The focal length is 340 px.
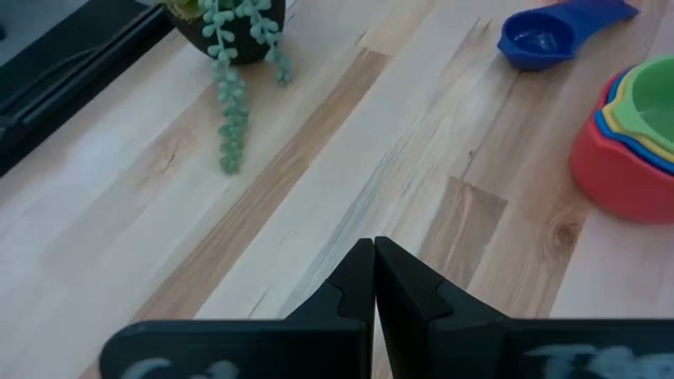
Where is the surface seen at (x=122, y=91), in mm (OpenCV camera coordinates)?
(-204, -96, 318)

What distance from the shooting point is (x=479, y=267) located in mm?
204

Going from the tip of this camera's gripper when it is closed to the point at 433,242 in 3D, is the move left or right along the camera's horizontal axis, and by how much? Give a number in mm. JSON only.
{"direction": "right", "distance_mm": 48}

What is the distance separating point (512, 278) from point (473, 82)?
15.6 cm

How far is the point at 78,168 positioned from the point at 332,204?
0.22 m

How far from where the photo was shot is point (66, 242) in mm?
249

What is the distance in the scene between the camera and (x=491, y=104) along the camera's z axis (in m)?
0.26

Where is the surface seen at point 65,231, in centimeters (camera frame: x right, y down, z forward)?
(-20.6, 2.8, 25.3)

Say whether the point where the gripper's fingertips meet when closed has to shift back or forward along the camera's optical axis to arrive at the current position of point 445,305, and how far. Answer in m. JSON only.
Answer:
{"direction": "back", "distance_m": 0.046}

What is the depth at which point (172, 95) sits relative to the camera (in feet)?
1.01

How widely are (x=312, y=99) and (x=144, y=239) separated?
16.6cm

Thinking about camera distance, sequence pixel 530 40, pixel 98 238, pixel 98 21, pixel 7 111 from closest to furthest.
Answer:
pixel 98 238 < pixel 530 40 < pixel 7 111 < pixel 98 21

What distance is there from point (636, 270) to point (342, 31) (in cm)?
28.7

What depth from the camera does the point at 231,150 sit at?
0.26 m

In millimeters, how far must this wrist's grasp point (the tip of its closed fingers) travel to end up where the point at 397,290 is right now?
33

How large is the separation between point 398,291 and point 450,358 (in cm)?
2.6

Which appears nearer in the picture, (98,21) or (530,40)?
(530,40)

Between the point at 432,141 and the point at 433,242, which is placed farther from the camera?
the point at 432,141

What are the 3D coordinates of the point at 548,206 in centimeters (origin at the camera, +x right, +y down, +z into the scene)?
(13.2, 0.9, 21.6)

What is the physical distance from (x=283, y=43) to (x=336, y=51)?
0.05 m

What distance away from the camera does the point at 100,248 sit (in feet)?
0.80

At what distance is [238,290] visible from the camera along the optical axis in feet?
0.71

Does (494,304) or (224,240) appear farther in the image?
(224,240)

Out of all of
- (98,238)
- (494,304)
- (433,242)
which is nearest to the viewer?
(494,304)

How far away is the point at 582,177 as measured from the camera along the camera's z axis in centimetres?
20.9

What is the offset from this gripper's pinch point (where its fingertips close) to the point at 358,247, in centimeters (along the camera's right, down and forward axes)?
(-0.5, -0.3, -1.2)

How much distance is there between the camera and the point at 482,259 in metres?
0.21
